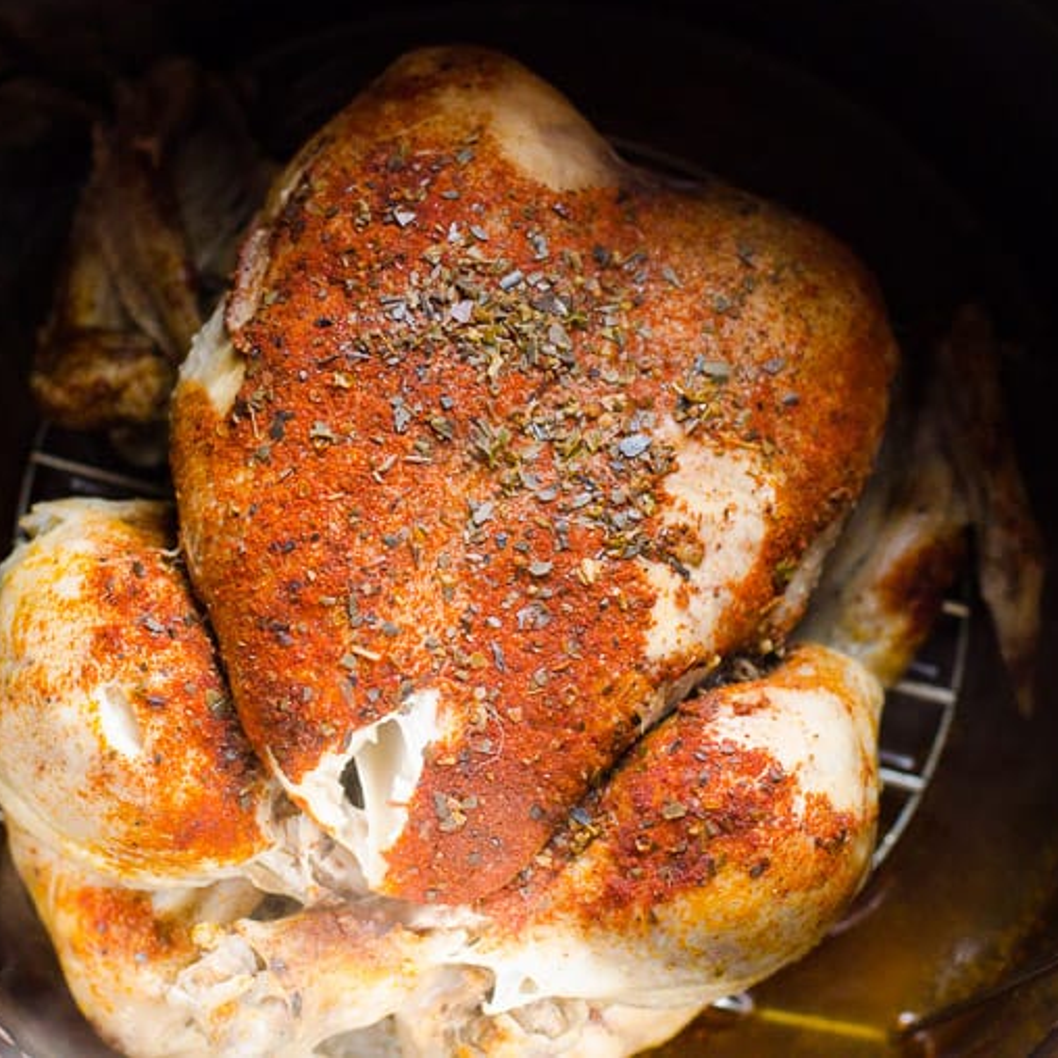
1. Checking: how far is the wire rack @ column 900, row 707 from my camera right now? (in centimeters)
About 44.5 centimeters from the camera.
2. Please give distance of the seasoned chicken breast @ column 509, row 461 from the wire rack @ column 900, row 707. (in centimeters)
Approximately 12.2 centimeters.
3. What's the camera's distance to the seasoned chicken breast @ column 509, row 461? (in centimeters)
Roughly 36.1 centimeters from the viewpoint.
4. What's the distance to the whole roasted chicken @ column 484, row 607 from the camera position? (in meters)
It's 0.356 meters away.
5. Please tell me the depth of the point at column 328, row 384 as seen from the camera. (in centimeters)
Its depth is about 36.1 centimeters.
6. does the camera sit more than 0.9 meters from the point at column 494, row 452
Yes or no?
no
